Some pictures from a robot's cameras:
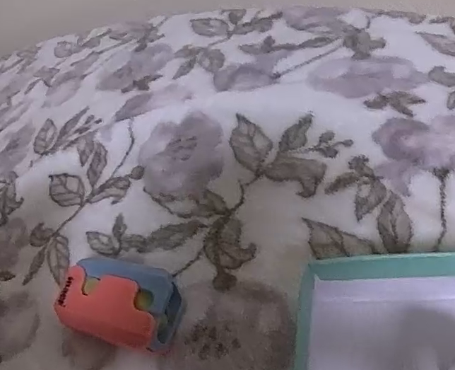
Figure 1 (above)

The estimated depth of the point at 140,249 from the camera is 25 cm.
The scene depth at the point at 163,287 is 20 cm.
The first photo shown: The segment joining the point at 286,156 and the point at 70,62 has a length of 33 cm.
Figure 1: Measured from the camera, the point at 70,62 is 46 cm away.
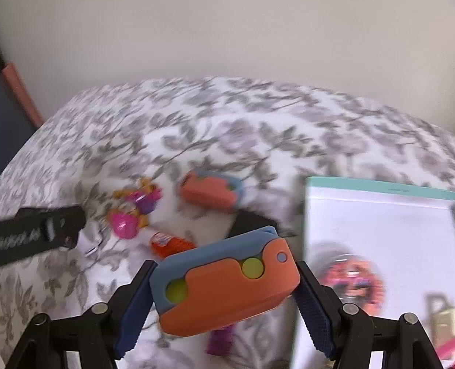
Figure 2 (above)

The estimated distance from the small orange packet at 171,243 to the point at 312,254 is 14 cm.
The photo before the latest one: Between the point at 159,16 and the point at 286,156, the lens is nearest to the point at 286,156.
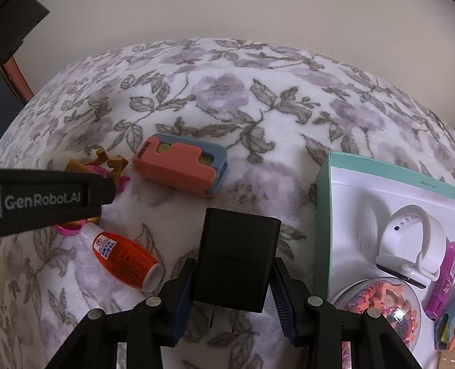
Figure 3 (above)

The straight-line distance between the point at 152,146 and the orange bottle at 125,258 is 9 cm.
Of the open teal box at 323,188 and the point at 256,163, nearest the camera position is the open teal box at 323,188.
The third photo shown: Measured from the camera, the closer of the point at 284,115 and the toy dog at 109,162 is the toy dog at 109,162.
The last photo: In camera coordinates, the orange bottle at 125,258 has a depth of 11 cm.
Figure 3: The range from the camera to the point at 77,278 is 12 cm.
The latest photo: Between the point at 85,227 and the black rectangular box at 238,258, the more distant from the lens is the point at 85,227.
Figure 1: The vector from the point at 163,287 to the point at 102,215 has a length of 9 cm.
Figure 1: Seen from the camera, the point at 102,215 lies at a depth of 28 cm.
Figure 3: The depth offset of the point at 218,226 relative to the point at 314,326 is 5 cm.
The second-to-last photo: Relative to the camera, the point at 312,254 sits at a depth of 20 cm.
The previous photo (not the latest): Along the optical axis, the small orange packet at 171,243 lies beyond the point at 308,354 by 7 cm.
